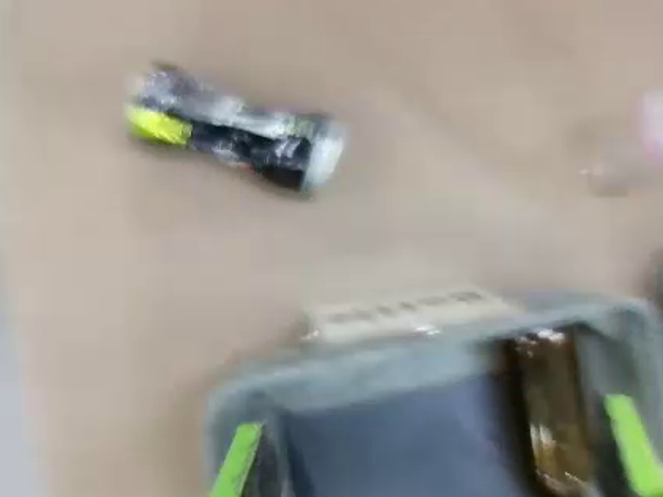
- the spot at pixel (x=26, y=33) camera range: 15.4 inches.
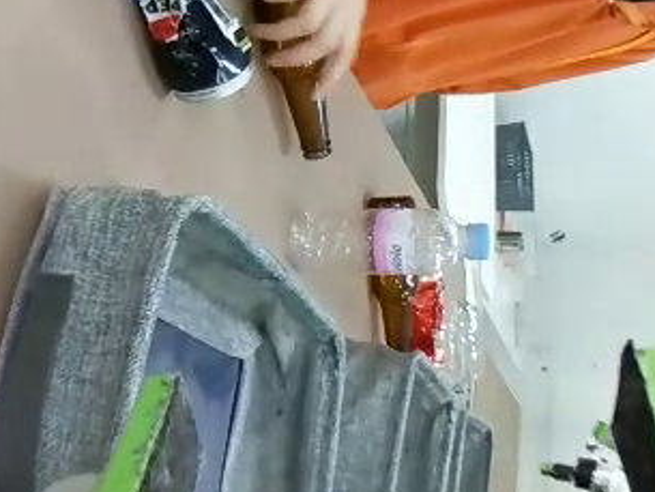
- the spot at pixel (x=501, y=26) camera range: 32.3 inches.
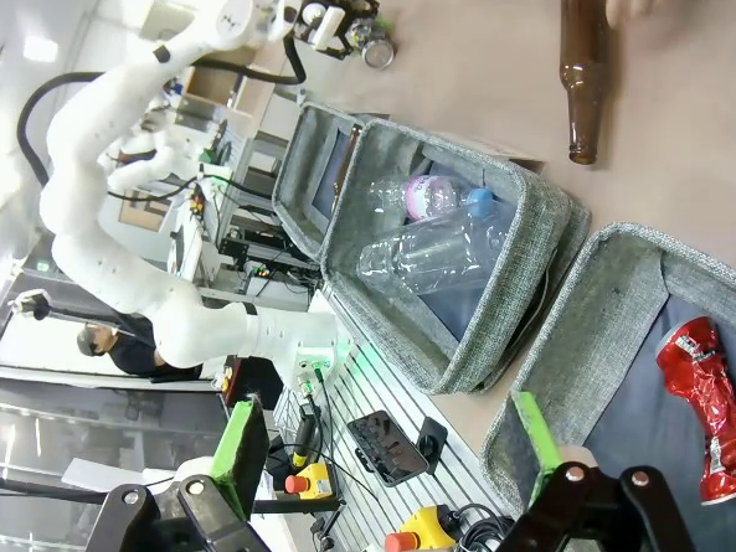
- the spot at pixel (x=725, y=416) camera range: 8.2 inches.
